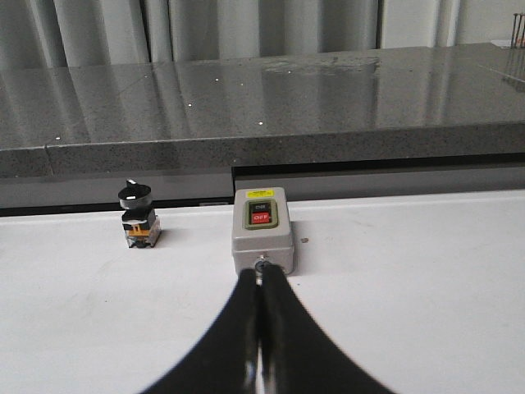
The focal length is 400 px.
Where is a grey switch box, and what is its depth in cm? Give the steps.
Pixel: (261, 233)
Edges: (232, 232), (290, 230)
Size in pixels = sqrt((290 - 232)^2 + (232 - 230)^2) = 58 px
Physical size: about 5.5 cm
Distance from the camera = focal length * physical size / size in pixels = 400 * 5.5 / 58 = 37.9 cm
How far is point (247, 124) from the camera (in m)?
0.532
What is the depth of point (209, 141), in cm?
48.8
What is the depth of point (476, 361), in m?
0.296
